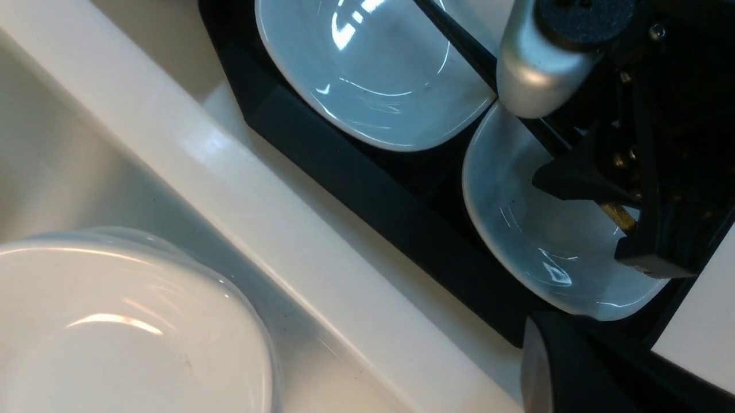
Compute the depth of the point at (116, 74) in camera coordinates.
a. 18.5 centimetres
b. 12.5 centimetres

b.

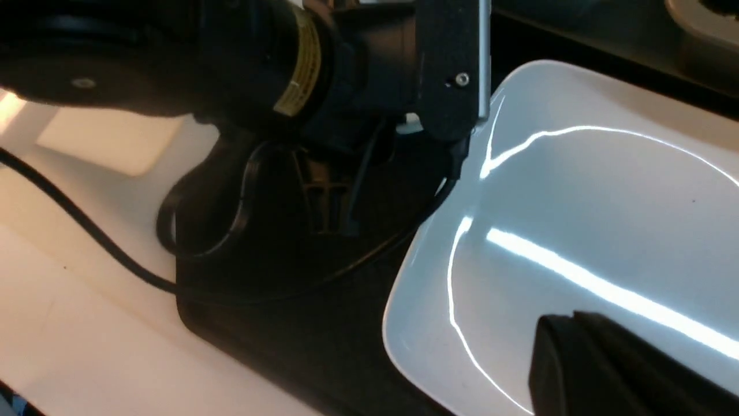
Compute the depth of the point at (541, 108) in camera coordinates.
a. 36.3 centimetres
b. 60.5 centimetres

a.

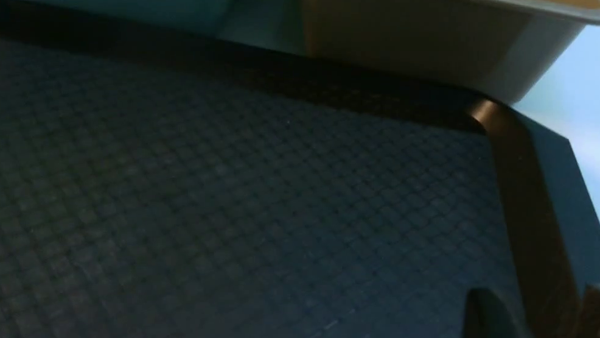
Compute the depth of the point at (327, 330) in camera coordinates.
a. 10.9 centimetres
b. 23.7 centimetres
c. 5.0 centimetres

b.

